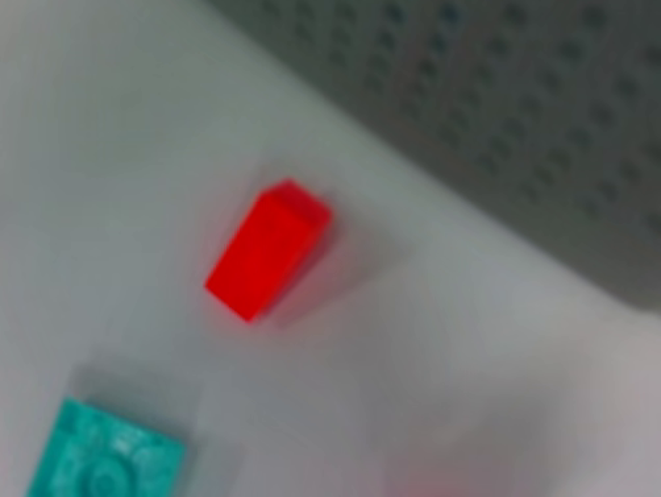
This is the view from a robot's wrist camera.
Operator: need width of the red block seen at (269, 249)
Reply in plain English.
Robot: I'd say 1.7 centimeters.
Operator: How long would a straight line from the teal block seen at (105, 459) to the red block seen at (269, 249) be? Reply in plain English.
Robot: I get 6.4 centimeters.
Operator: Find the distance between the red block seen at (269, 249) and the camera. Reply in plain English.
Robot: About 19.8 centimeters.
